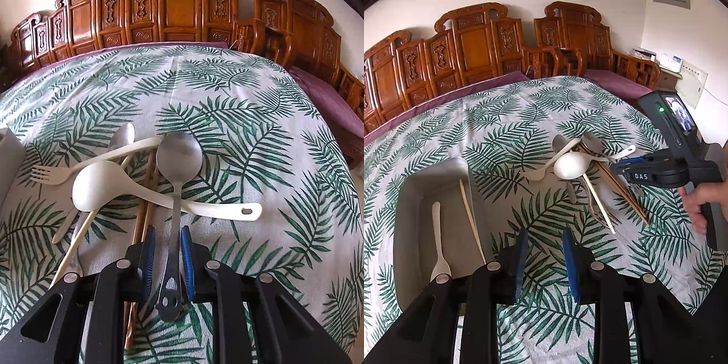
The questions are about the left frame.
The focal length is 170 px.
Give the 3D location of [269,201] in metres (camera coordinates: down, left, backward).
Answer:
(0.018, -0.083, -0.148)

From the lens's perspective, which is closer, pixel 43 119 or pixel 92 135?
pixel 92 135

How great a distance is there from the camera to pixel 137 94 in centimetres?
23.5

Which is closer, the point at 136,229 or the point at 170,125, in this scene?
the point at 136,229

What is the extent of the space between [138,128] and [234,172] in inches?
4.70

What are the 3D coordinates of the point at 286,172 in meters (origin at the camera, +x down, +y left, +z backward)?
(-0.011, -0.116, -0.166)

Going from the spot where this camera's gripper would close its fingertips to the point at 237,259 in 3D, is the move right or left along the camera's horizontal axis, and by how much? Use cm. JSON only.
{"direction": "right", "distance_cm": 5.4}

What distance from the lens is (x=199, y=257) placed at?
8.5 cm

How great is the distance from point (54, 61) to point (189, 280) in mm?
1677

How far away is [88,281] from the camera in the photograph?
0.063 metres

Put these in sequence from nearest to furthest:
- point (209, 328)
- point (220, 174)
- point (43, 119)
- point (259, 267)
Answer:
point (209, 328), point (259, 267), point (220, 174), point (43, 119)

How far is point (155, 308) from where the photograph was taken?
0.100 metres

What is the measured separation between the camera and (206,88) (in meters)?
0.246

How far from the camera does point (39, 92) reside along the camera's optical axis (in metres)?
0.297

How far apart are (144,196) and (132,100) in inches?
6.48

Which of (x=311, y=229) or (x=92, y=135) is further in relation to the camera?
(x=92, y=135)

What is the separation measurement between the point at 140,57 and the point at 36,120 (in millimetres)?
286

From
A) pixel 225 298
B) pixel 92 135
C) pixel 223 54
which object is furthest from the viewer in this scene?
pixel 223 54

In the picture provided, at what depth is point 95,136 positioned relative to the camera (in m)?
0.188

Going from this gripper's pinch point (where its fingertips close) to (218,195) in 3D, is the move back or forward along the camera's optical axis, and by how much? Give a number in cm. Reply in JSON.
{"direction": "forward", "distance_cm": 2.3}

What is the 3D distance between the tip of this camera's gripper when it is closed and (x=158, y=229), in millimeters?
12

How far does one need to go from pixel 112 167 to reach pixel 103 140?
2.66 inches

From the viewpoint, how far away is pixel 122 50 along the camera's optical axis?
1.313 ft

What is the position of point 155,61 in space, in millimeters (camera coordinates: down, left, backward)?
(-274, 53, -319)

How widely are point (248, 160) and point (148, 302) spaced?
161mm

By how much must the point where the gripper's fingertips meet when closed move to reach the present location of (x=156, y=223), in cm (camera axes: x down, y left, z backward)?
(-0.8, 1.1, -0.8)

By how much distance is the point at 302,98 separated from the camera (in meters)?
0.273
